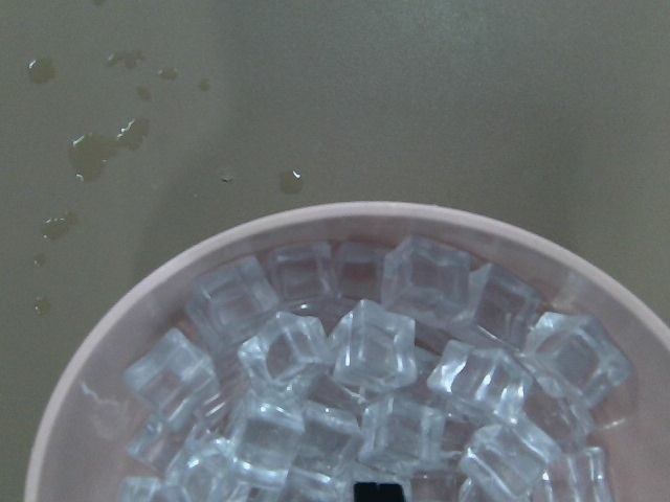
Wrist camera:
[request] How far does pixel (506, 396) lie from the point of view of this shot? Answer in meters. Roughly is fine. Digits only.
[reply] 0.16
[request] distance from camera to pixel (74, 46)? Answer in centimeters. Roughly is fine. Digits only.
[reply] 22
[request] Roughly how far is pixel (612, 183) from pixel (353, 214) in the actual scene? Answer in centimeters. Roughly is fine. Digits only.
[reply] 15
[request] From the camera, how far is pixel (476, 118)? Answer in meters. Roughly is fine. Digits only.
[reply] 0.21
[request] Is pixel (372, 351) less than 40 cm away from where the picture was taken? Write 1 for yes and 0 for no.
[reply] 1
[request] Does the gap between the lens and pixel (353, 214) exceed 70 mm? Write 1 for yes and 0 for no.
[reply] 1
